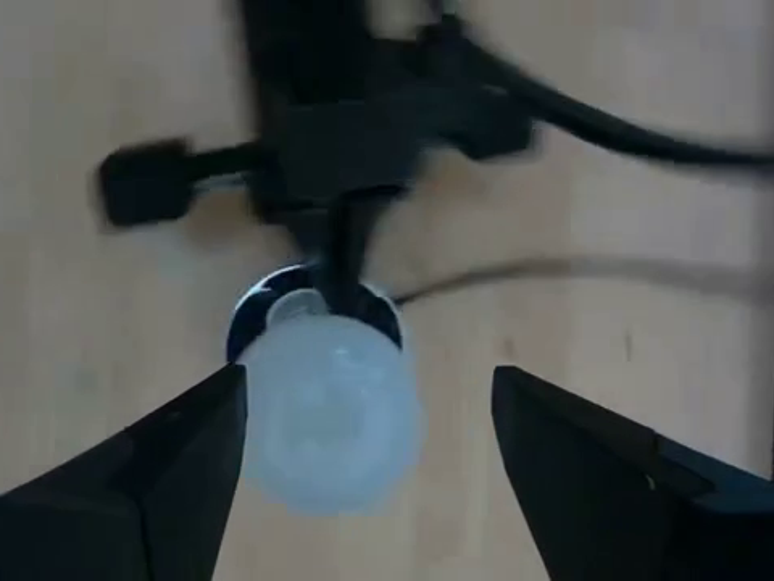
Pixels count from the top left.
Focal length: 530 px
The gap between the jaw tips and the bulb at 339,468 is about 2 in.
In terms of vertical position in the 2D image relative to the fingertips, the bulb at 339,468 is further down.
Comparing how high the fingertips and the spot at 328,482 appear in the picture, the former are higher.
